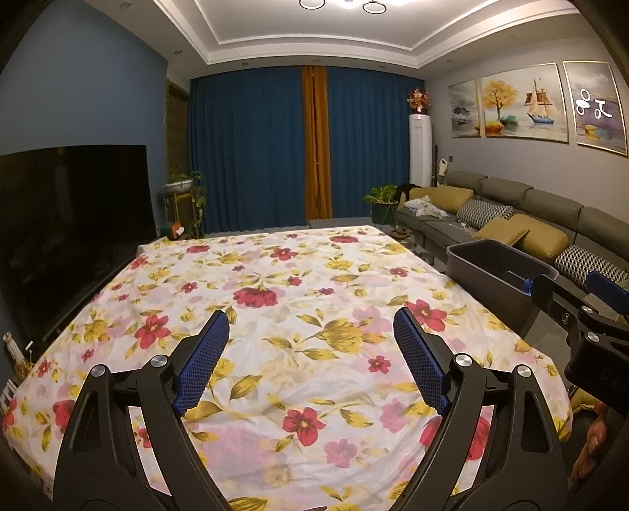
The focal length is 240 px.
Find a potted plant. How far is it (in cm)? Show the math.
Pixel: (381, 199)
Edge pixels: (370, 207), (398, 203)
Apparent size = sqrt((398 - 370)^2 + (207 - 203)^2) = 28 px
Actual size ≈ 18.1 cm
Distance = focal length * actual size / apparent size = 240 * 18.1 / 28 = 155.1 cm
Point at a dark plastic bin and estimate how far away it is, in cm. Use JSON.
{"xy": [505, 267], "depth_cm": 43.2}
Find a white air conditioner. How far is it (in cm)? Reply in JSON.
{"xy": [420, 128], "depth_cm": 274.2}
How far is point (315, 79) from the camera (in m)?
2.66
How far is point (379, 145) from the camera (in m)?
3.05
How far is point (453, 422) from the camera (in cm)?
4.2
